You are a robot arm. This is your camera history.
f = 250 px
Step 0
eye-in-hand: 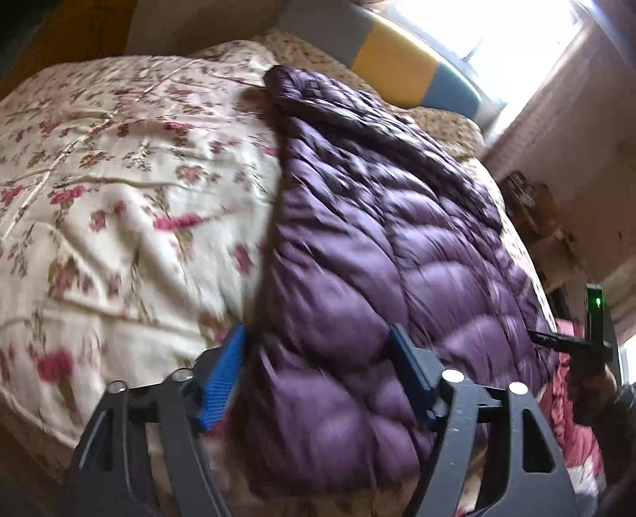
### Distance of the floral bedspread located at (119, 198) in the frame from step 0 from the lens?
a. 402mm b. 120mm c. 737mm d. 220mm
b.

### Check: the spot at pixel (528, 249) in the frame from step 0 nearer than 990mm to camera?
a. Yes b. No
b.

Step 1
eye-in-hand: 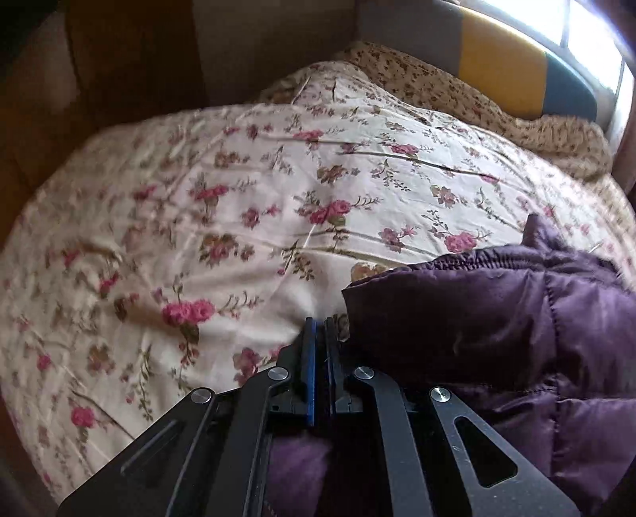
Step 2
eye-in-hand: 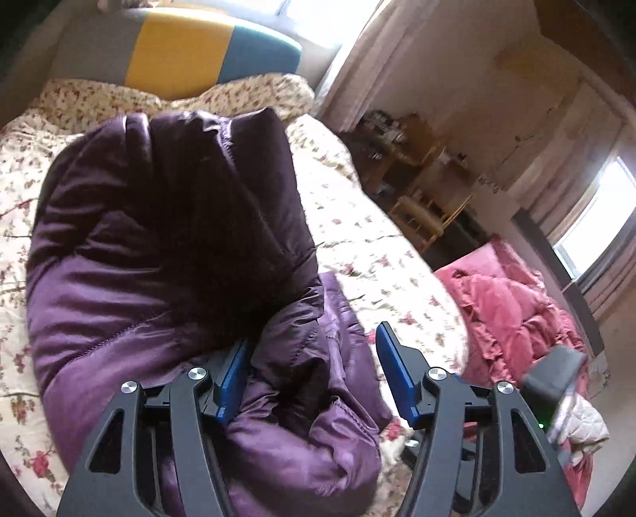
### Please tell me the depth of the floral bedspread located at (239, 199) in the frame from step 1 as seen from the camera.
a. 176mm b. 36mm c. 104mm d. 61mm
a.

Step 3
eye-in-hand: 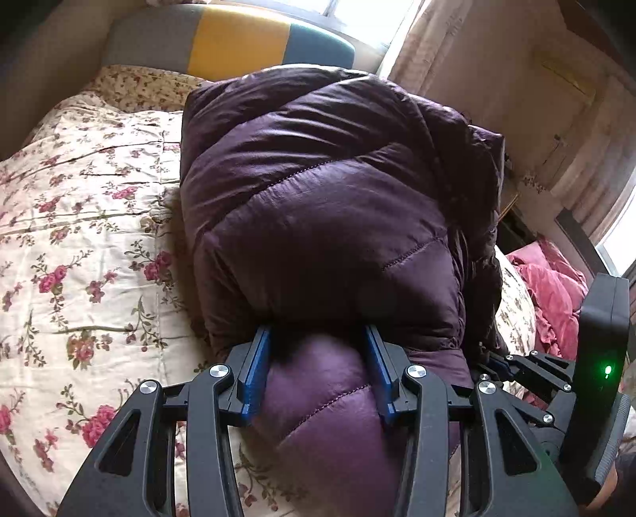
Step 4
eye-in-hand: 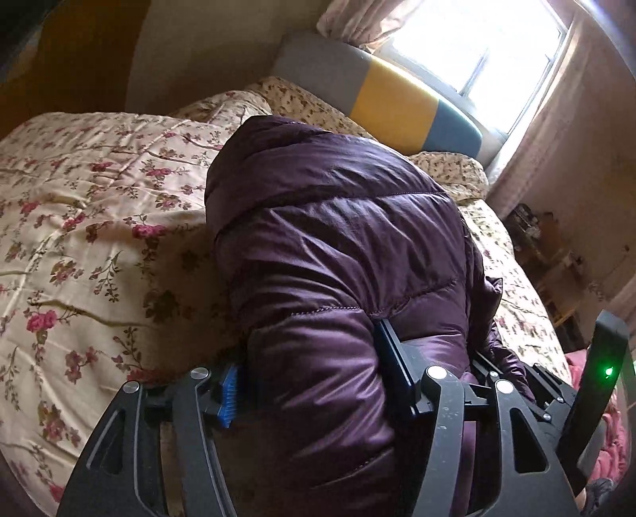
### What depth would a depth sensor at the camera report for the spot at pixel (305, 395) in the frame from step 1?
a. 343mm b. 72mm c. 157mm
b.

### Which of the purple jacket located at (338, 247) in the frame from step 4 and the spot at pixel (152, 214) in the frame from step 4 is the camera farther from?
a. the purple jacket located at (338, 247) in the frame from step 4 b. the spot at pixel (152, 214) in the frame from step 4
b.

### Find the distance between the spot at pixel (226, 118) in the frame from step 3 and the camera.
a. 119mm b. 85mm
a.

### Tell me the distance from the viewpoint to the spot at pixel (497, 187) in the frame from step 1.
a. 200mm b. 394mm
a.

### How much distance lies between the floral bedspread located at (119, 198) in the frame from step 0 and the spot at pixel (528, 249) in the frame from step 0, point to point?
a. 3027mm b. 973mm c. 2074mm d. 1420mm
c.

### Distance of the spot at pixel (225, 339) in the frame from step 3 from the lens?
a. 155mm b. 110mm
b.

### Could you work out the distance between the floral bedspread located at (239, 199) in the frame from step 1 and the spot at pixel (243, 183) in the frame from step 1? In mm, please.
19mm

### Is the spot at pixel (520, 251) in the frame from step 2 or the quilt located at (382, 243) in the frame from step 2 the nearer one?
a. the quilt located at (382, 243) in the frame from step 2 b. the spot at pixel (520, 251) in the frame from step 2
a.

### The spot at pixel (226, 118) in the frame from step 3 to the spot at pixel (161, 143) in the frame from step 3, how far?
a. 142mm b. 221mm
b.

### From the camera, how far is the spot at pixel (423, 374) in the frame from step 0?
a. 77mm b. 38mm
a.

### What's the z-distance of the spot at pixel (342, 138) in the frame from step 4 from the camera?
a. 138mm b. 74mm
a.

